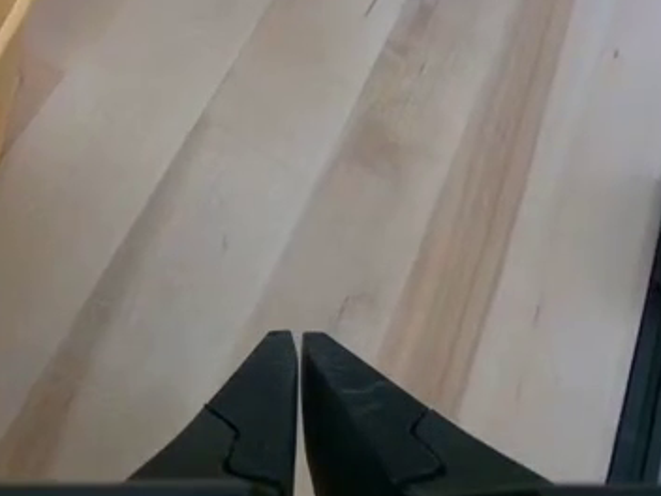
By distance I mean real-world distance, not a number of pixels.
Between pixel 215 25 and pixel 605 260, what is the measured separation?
0.178 metres

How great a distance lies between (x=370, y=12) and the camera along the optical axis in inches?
9.64

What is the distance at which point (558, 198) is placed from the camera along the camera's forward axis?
259 millimetres

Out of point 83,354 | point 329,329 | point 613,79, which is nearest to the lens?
point 83,354

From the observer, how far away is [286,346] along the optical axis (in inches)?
3.83

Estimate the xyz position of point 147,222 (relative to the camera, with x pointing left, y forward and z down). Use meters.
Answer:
(0.058, 0.185, -0.008)

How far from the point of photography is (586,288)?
253mm

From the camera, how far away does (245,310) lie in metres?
0.191

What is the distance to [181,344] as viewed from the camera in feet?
0.591

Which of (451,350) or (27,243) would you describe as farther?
(451,350)

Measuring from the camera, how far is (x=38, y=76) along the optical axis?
0.598 ft

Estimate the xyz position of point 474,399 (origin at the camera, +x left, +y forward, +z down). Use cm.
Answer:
(-4.8, 21.8, 5.2)

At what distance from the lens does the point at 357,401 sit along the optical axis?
7.7 cm

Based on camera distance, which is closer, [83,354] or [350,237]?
[83,354]

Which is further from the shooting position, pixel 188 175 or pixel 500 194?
pixel 500 194

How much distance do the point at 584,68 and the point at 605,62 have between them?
0.014m

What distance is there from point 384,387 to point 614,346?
0.197 metres

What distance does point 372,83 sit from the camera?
0.236 metres

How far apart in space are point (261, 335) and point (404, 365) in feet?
0.168

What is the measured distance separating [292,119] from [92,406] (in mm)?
118

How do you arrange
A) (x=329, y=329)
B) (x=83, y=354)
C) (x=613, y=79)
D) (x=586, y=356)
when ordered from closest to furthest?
1. (x=83, y=354)
2. (x=329, y=329)
3. (x=586, y=356)
4. (x=613, y=79)

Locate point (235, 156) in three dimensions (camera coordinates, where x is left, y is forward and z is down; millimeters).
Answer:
(33, 204, -31)

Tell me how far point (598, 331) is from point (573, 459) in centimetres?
5.0
